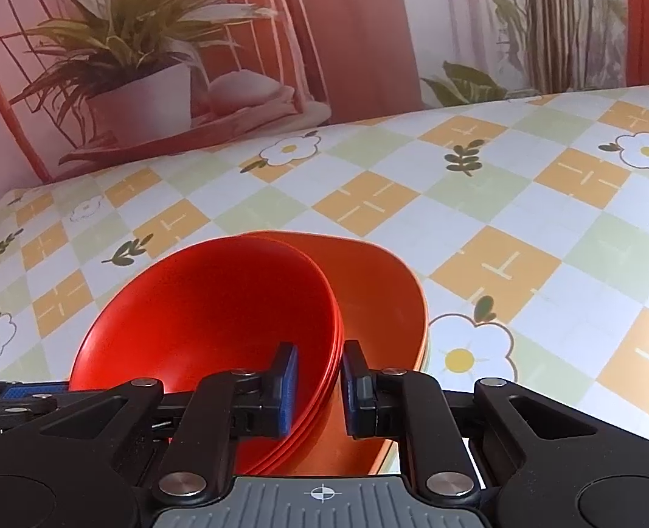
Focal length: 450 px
Operator: Is the separation between point (229,327) and the camera under 33 cm?
Robot: Yes
Operator: Is the separation between point (95,433) and the camera under 10 cm?
Robot: Yes
Operator: Is the separation between point (389,177) and the camera under 20 cm?
Robot: No
